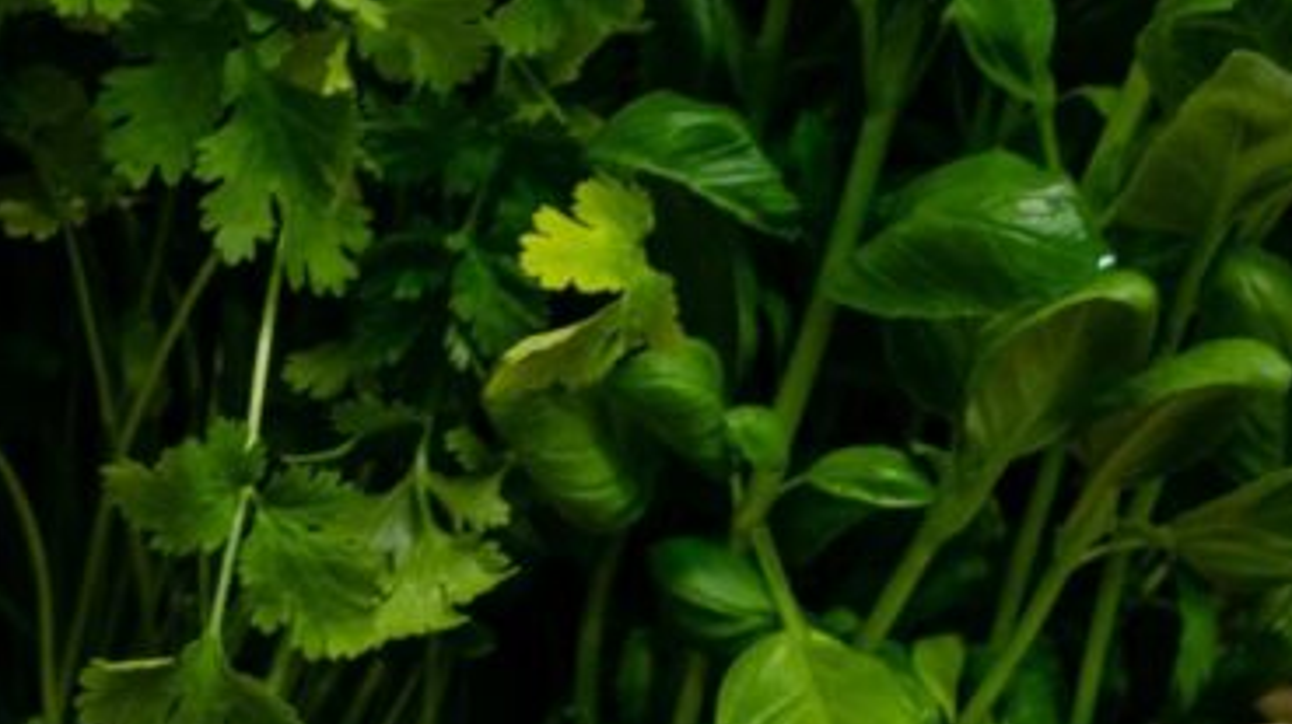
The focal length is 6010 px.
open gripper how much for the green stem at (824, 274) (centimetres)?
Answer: 0.3 cm.
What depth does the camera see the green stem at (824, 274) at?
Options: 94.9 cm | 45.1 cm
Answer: 94.9 cm
